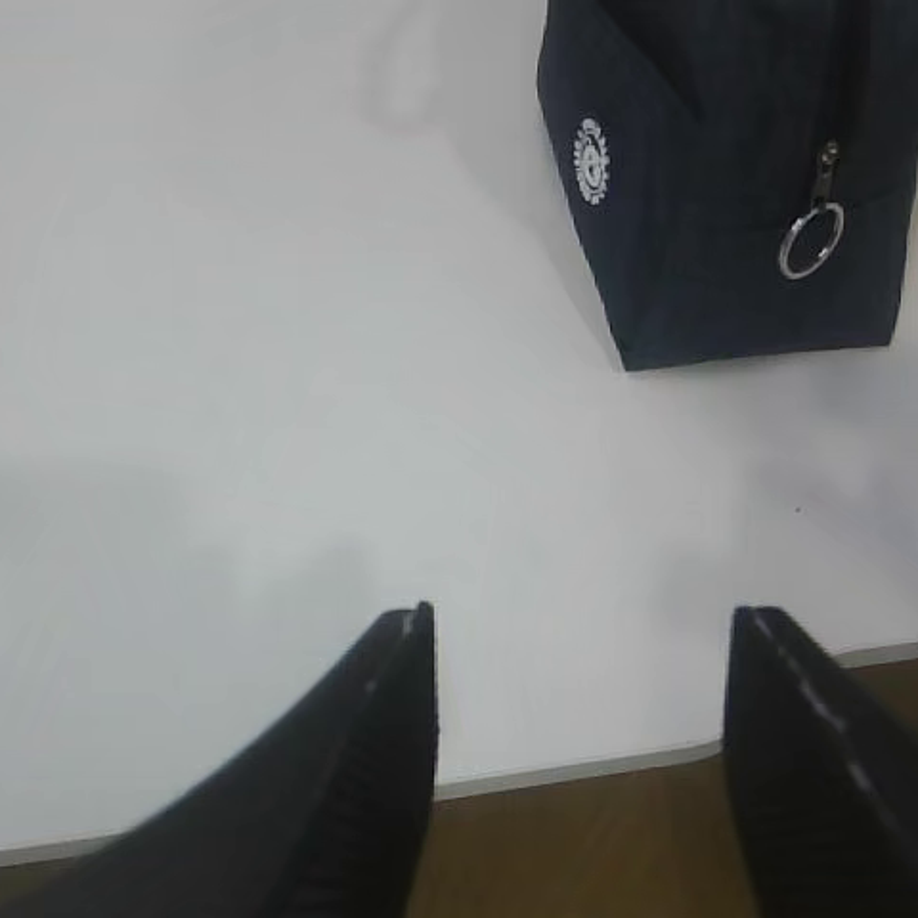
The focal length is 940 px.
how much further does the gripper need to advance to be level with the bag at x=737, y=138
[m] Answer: ~0.219 metres
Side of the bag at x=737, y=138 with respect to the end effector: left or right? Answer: right
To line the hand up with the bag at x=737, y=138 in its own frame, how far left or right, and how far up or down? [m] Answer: right 0.052 metres / up 0.050 metres
